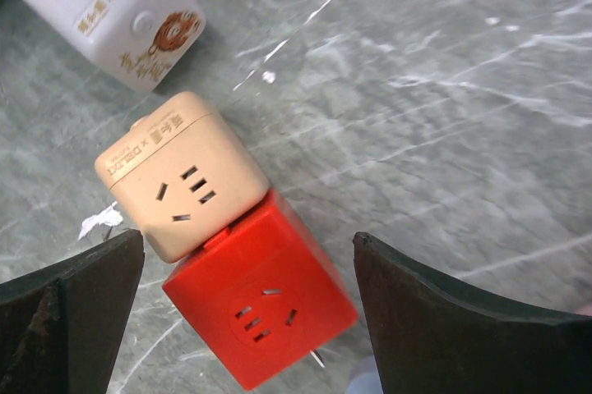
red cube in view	yes
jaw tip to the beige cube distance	4 cm
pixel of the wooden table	not in this picture
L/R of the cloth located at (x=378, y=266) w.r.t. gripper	can't see any cloth
